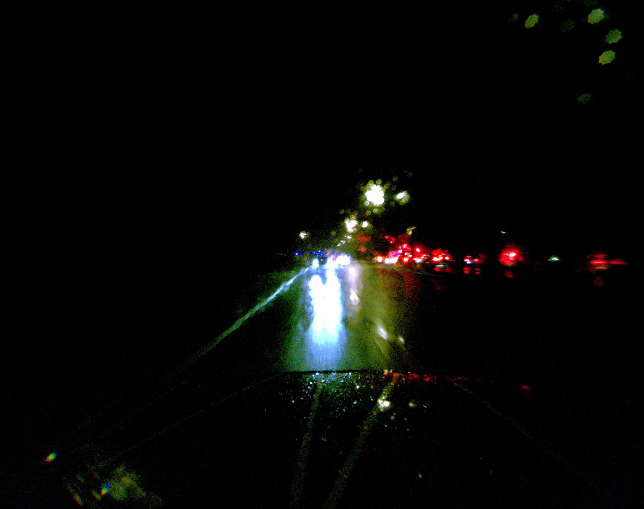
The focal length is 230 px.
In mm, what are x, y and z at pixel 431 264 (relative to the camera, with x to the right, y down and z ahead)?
(14080, 975, 29470)

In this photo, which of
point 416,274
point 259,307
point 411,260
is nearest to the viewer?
point 259,307

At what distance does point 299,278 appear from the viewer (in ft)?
59.9

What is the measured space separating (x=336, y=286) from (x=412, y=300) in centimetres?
507

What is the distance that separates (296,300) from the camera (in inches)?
358

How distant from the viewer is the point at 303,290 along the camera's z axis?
11.7 m

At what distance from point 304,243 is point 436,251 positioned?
112 ft

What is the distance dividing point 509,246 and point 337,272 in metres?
51.8

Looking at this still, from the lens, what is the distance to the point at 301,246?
6102cm

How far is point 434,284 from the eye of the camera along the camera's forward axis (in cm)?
1269

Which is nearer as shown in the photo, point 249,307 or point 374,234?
point 249,307

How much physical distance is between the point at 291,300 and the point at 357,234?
45388 mm

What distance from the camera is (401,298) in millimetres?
8672

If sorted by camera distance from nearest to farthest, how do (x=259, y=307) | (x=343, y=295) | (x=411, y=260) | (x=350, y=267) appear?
(x=259, y=307)
(x=343, y=295)
(x=411, y=260)
(x=350, y=267)

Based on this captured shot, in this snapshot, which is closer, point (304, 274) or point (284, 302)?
point (284, 302)

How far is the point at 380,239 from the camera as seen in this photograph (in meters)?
52.4

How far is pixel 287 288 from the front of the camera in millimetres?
12673

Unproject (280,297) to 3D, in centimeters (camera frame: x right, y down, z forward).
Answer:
(-186, 176, 986)

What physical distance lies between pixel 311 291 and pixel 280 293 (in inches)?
61.3

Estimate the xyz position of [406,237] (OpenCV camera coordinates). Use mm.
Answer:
(22282, -5205, 60593)

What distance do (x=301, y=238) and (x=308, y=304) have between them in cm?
5370

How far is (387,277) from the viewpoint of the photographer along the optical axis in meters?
17.3
